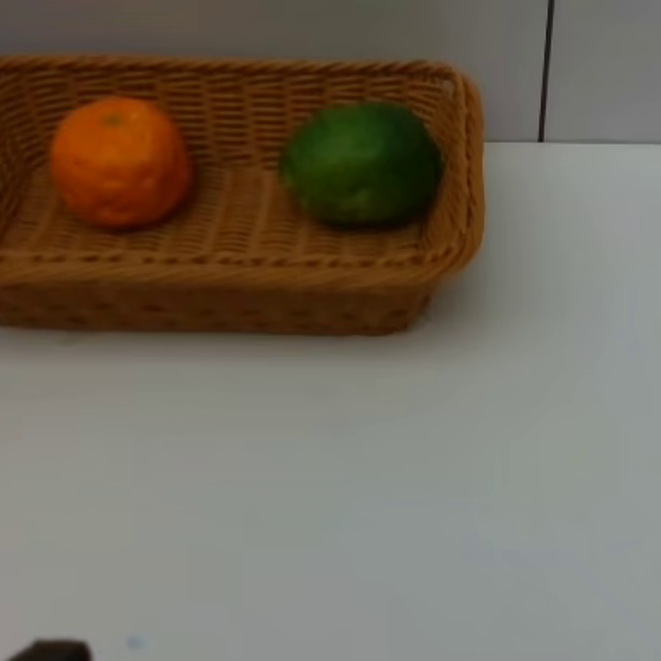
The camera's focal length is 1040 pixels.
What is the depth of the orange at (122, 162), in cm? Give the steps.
Real size ≈ 7.1 cm
Opposite edges: (55, 185), (182, 142)
Apparent size = √((182 − 55)² + (185 − 142)²) = 134 px
Distance from the camera = focal length × real size / apparent size = 1040 × 7.1 / 134 = 55.1 cm
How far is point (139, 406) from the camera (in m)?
0.508
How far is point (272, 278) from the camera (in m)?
0.479
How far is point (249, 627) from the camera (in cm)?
42.7
